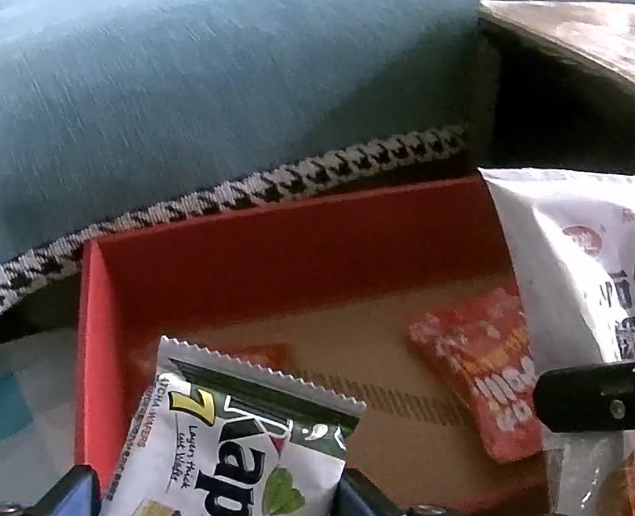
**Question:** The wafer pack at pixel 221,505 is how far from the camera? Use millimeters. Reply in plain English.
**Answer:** I'd say 129mm.

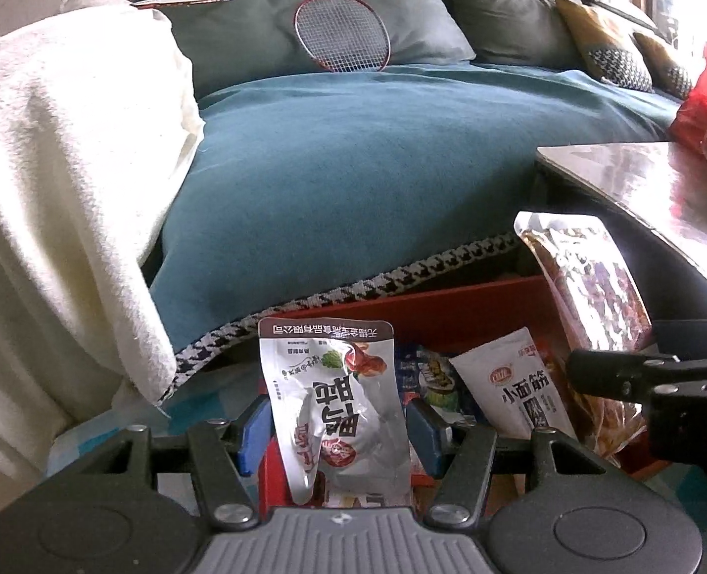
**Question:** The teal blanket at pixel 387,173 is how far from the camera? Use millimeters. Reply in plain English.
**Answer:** I'd say 285mm.

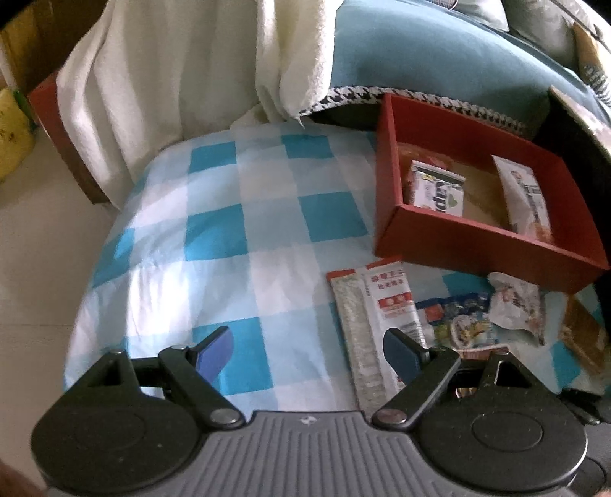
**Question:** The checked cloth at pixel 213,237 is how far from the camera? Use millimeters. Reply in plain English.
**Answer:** I'd say 244mm.

